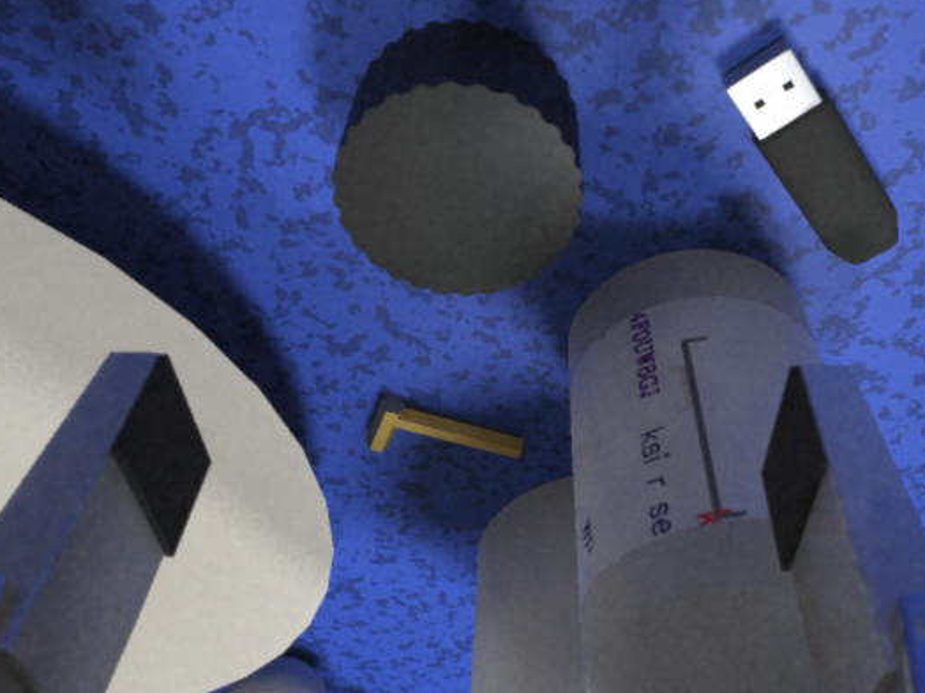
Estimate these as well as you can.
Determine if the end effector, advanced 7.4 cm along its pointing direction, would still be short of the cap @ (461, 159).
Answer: No
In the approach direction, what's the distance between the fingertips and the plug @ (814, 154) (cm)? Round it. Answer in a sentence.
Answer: The remaining forward travel before the fingers are even with the plug @ (814, 154) is 5 cm.
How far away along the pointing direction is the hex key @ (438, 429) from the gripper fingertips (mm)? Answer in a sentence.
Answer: Measured along the approach axis, the fingertips are short of the hex key @ (438, 429) by 55 mm.
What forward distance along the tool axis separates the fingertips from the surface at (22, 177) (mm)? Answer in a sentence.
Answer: Depth-wise, along the approach, the surface at (22, 177) lies in front of the fingers by 57 mm.
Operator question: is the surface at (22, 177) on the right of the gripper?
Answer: No
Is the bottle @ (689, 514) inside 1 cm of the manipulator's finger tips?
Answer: No
